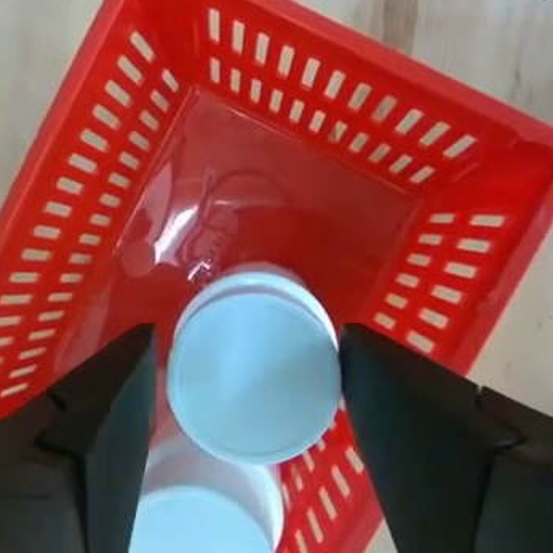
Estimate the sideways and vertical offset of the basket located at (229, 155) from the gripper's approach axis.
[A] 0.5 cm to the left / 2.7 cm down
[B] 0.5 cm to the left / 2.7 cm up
[B]
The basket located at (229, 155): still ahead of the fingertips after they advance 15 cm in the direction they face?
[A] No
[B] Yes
[A]
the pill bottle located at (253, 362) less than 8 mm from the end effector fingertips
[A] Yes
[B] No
[B]
